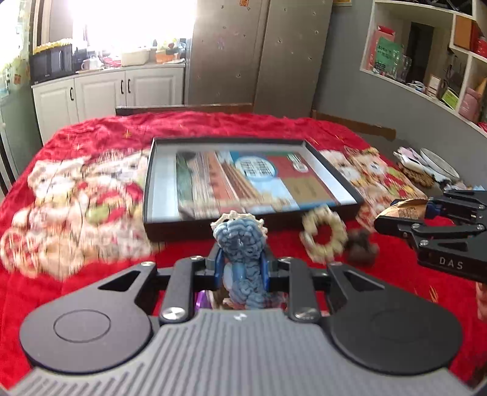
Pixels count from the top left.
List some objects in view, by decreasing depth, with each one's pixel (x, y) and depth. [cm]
- white kitchen cabinet: [155, 86]; 152.6 cm
- white kitchen cabinet: [98, 95]; 140.2 cm
- metal refrigerator: [268, 54]; 126.7 cm
- green gift bag: [389, 54]; 91.9 cm
- wooden chair: [389, 134]; 88.7 cm
- wooden chair: [232, 108]; 71.6 cm
- black framed tray: [190, 182]; 35.8 cm
- cream ring toy: [318, 253]; 27.4 cm
- dark brown plush toy: [358, 250]; 26.2 cm

